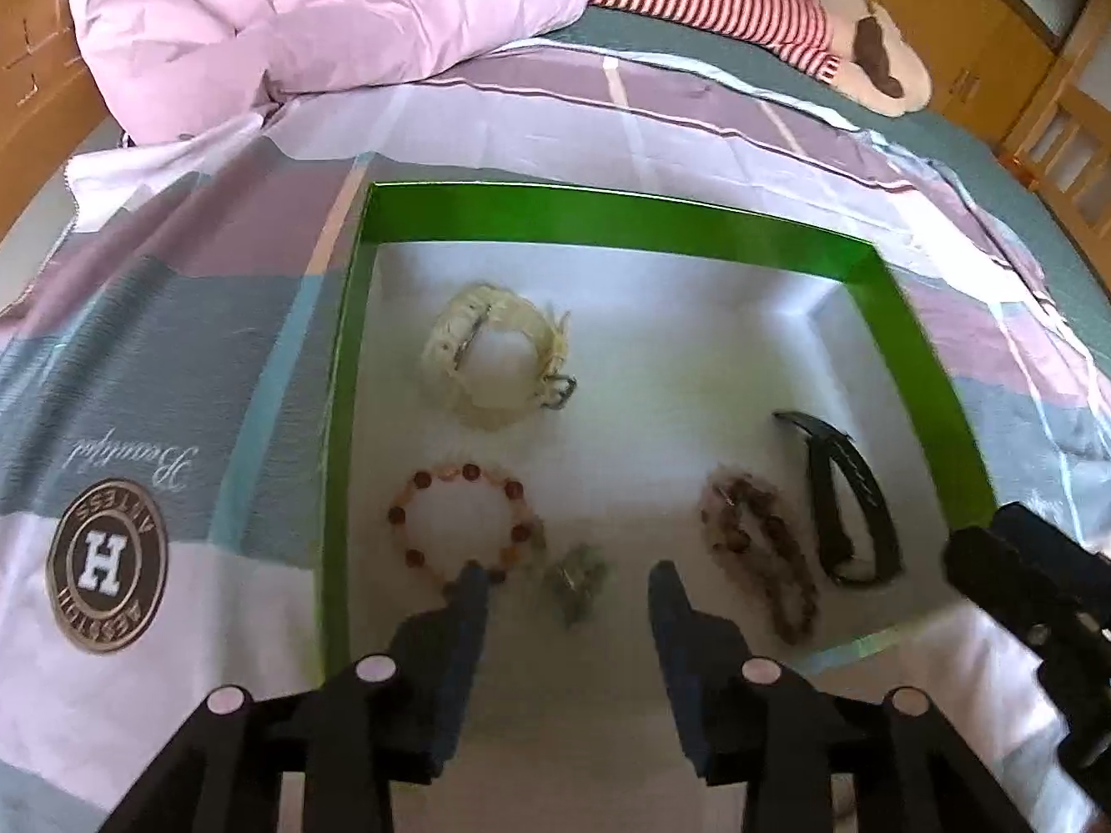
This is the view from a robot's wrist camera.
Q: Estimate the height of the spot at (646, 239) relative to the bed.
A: 1.8 inches
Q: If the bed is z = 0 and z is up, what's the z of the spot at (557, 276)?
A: 0.8 inches
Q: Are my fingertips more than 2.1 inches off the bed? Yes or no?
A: yes
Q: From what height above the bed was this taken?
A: 7.9 inches
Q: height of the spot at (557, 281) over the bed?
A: 0.7 inches
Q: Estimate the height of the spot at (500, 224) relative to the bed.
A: 2.0 inches
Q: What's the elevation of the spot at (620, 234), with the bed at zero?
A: 1.9 inches
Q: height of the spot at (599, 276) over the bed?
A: 0.8 inches
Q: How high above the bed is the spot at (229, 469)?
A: 0.0 inches
